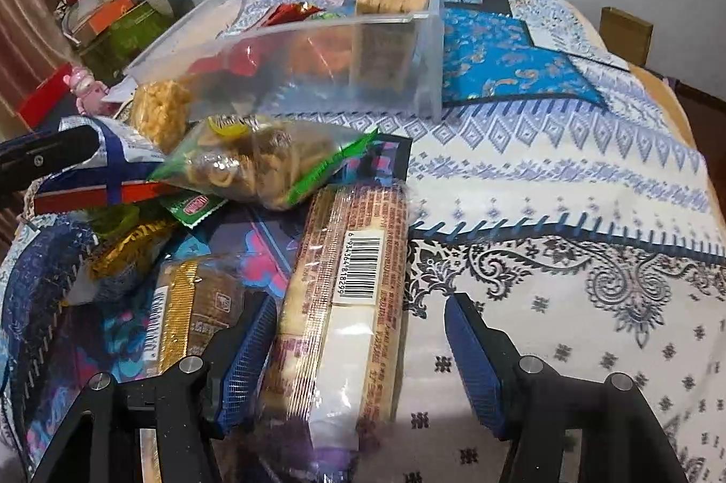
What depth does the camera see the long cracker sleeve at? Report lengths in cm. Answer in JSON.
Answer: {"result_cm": 11.3}
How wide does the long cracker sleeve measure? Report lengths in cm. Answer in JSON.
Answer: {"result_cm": 4.2}
